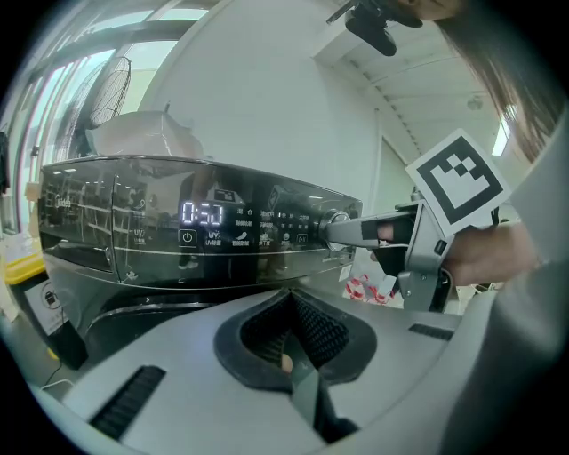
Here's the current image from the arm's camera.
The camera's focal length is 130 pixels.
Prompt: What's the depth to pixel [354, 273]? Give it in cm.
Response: 125.0 cm

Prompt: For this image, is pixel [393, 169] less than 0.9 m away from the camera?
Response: no

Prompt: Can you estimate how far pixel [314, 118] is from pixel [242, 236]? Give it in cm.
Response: 123.0 cm

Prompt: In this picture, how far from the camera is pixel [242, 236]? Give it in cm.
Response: 13.8 cm

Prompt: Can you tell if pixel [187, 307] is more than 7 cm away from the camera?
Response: yes

